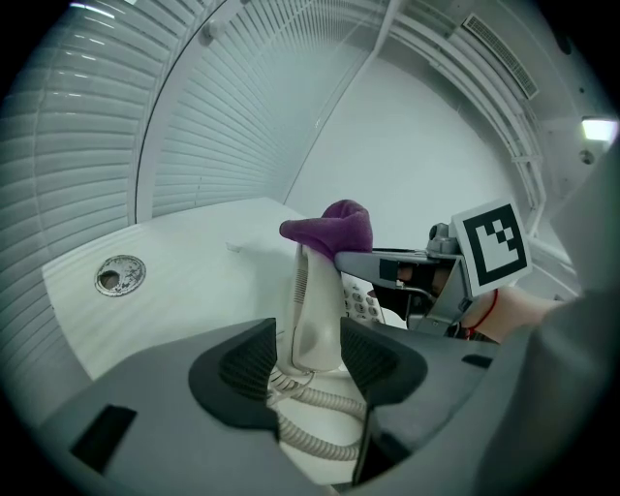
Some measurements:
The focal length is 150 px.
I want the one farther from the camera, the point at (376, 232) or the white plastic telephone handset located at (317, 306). The point at (376, 232).
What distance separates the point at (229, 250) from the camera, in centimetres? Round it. 25 centimetres.
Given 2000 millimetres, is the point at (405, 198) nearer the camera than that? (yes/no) Yes.
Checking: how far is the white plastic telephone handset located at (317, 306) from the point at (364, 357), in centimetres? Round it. 8 centimetres.
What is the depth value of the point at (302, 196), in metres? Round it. 1.21 metres.
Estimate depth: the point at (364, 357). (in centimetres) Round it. 7 centimetres.
